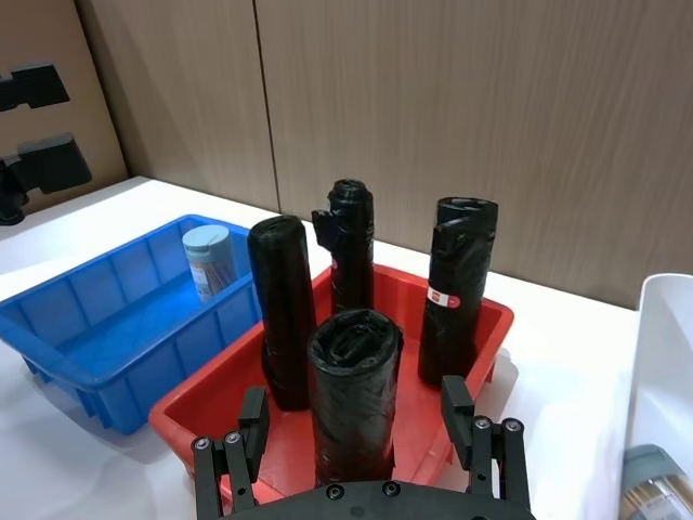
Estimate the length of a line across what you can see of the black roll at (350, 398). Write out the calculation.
Physical size: about 4.0 cm
Edge pixels: (311, 398), (394, 398)
Apparent size = 394 - 311 = 83 px
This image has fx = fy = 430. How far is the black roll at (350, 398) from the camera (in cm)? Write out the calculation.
Distance from the camera = focal length * physical size / apparent size = 430 * 4.0 / 83 = 20.7 cm
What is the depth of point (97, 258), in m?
0.451
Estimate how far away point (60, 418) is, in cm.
36.1
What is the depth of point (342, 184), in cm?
36.6
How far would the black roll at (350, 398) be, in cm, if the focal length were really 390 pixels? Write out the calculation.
Distance from the camera = focal length * physical size / apparent size = 390 * 4.0 / 83 = 18.8 cm
